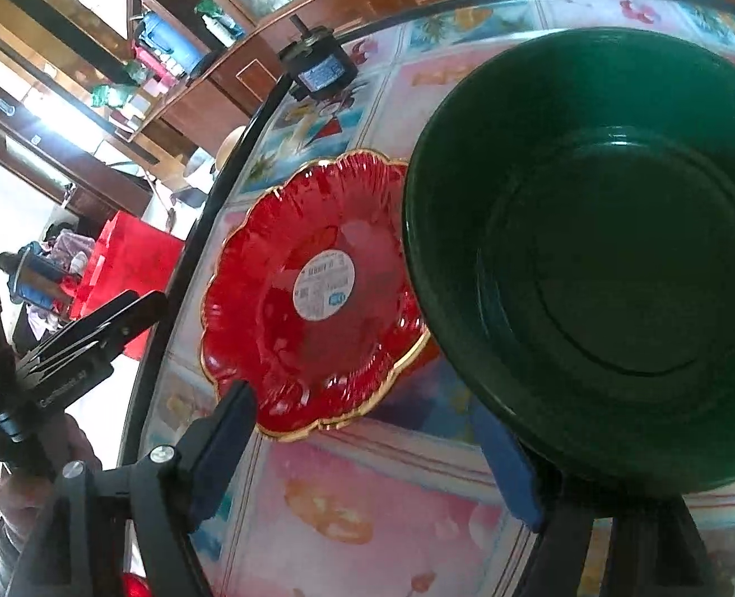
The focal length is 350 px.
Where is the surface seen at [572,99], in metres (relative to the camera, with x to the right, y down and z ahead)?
(0.103, -0.098, 0.128)

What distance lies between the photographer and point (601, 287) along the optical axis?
119 millimetres

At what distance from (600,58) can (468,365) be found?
16.0cm

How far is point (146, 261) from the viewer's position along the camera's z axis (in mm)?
492

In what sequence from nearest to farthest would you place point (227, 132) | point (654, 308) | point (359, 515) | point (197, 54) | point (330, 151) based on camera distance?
point (654, 308), point (359, 515), point (330, 151), point (197, 54), point (227, 132)

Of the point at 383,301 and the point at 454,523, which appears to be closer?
the point at 454,523

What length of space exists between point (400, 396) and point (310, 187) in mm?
137

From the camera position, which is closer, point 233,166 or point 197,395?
point 197,395

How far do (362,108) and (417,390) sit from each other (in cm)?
22.9

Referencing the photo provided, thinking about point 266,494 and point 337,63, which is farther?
point 337,63

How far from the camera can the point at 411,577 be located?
0.11m

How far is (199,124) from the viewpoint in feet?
3.92

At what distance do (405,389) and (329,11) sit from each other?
113.5cm

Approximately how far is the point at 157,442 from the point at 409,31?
0.46 m

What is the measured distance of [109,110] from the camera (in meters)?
1.20

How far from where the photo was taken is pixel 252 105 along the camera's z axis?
1109 millimetres

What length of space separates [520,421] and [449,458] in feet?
0.23

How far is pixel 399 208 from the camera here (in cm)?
17.5

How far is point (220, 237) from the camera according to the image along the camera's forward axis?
289mm

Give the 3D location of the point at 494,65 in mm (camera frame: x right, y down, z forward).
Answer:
(57, -103, 121)

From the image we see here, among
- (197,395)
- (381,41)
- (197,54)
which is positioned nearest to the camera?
(197,395)

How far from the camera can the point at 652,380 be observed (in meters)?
0.10

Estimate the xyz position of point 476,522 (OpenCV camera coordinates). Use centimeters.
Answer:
(4.4, 9.0, 11.2)
